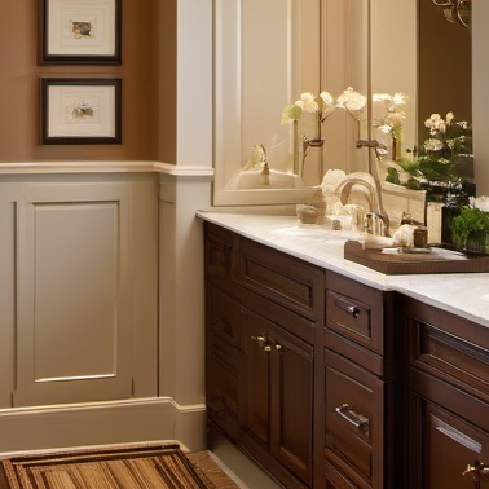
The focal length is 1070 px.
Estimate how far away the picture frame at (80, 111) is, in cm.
424.2
